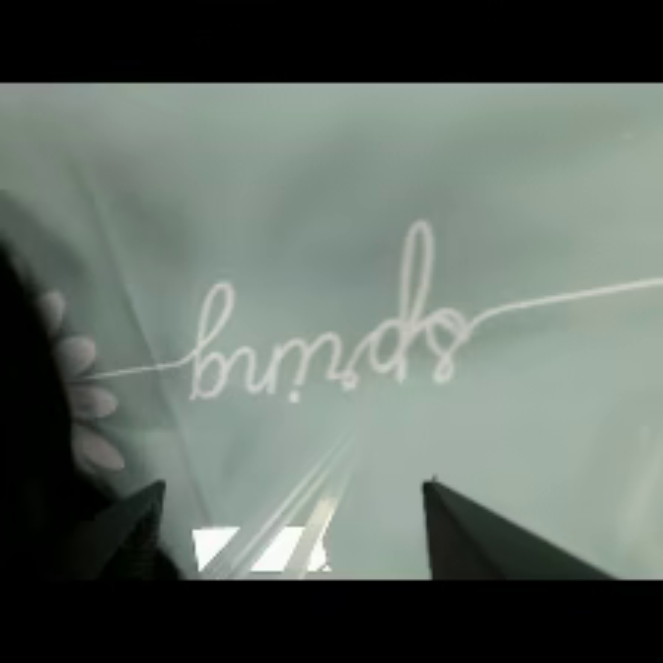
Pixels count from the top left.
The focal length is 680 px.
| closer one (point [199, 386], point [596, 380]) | point [596, 380] |
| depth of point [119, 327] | 25 cm |
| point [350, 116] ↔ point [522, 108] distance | 5 cm |
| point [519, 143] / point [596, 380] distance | 7 cm |
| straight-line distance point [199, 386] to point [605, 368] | 13 cm |
